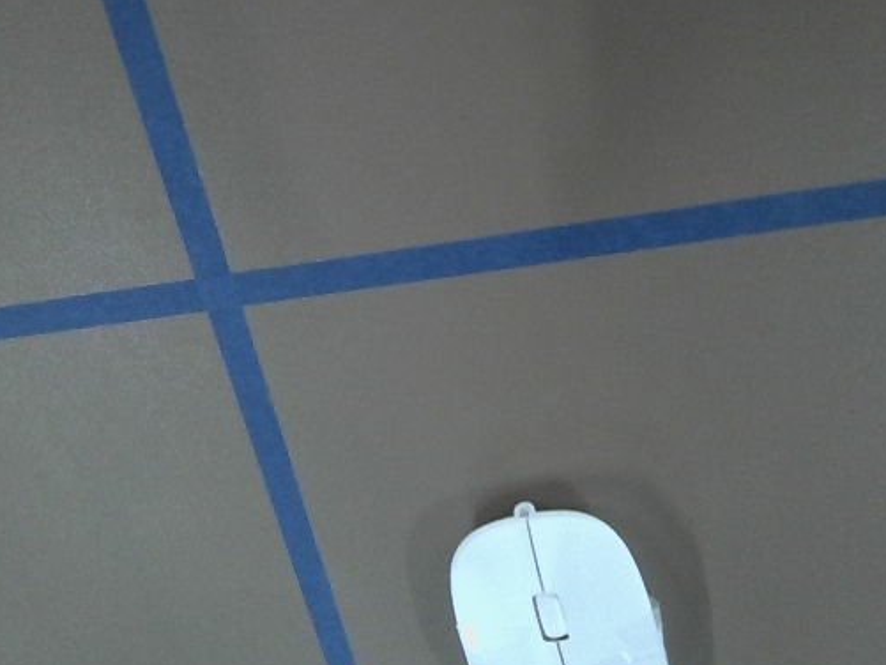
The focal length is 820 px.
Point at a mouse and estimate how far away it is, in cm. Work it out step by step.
Pixel: (554, 609)
Endpoints: (451, 595), (648, 595)
Span in the image = 648 − 451 = 197 px
Real span ≈ 5.8 cm
Depth = focal length × real span / span in the image = 820 × 5.8 / 197 = 24.1 cm
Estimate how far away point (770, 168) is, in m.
0.20
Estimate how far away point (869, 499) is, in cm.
24.6
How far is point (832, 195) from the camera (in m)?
0.20
